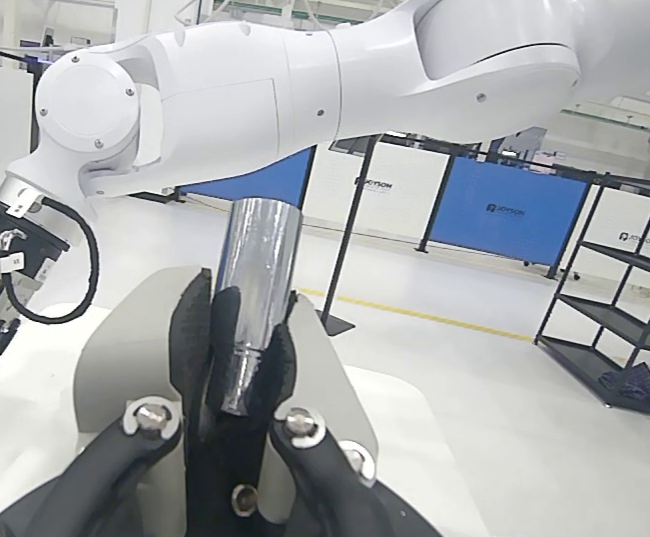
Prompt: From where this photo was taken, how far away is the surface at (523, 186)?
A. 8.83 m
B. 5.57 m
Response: B. 5.57 m

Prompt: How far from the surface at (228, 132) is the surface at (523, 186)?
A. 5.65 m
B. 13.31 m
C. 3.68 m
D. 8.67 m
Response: A. 5.65 m

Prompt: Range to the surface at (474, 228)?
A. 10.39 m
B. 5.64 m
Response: B. 5.64 m

